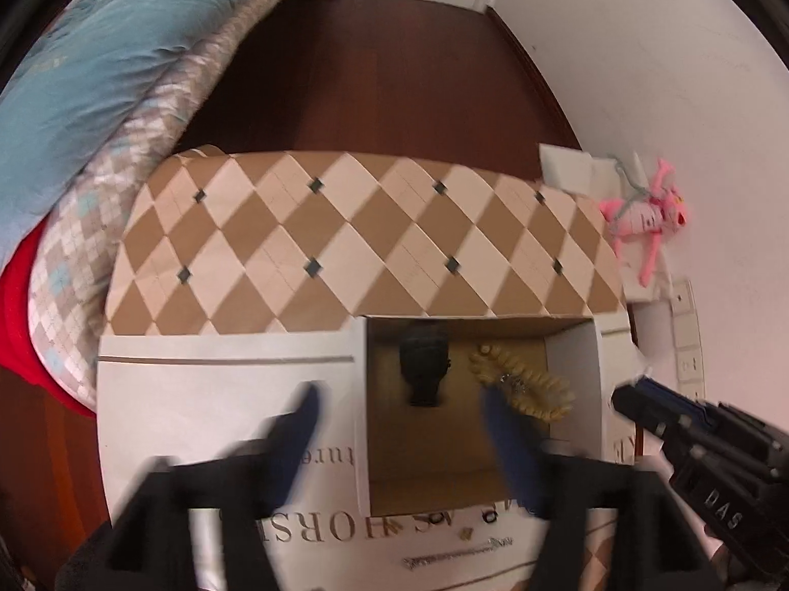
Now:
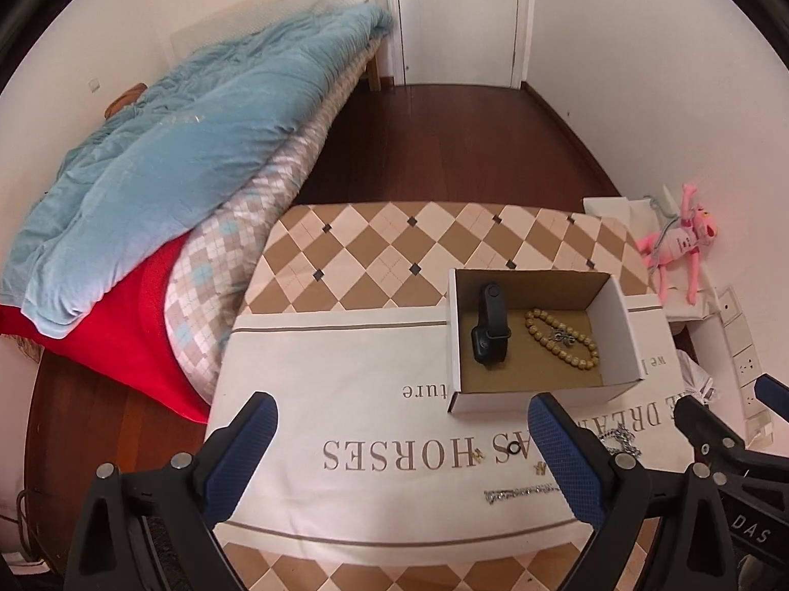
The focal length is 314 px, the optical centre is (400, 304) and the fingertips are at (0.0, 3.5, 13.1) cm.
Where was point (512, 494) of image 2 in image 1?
[433, 559]
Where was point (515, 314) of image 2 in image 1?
[458, 347]
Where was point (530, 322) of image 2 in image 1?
[475, 366]
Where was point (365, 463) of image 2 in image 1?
[268, 533]
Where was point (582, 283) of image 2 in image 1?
[550, 320]
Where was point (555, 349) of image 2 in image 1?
[501, 397]
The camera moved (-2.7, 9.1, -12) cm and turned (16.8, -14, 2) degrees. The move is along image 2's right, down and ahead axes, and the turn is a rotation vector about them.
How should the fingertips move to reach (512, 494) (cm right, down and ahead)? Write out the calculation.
Same point in image 1: (433, 559)
Lens distortion: too large to triangulate
Depth by eye ≈ 23.8 cm
Right of the camera ≈ 10.3 cm
Down from the camera ≈ 17.6 cm
Offset = (right, down, depth) - fingertips = (10.3, 17.6, 23.8) - (0.0, 3.5, 13.1) = (10.3, 14.1, 10.7) cm
Between the fingers? no
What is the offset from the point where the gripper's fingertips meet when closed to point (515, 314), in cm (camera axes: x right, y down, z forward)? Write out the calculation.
Same point in image 1: (458, 347)
Lens distortion: small
With the camera's turn undone = (458, 347) rotated by (-16.8, 14, -2) degrees = (557, 453)
Parallax in y = 453 - 314 = 139 px
Pixels from centre = 453 - 304 = 149 px
Depth = (focal length * move down - pixels from centre * move ahead) / parallax = (314 * 9.1 - 149 * (-12)) / 139 = (2857.4 - (-1788)) / 139 = 4645.4 / 139 = 33.4 cm
Right of the camera ≈ 12.8 cm
Down from the camera ≈ 1.1 cm
Offset = (right, down, depth) - fingertips = (12.8, 1.1, 33.4) - (0.0, 3.5, 13.1) = (12.8, -2.4, 20.3) cm
Between the fingers? no
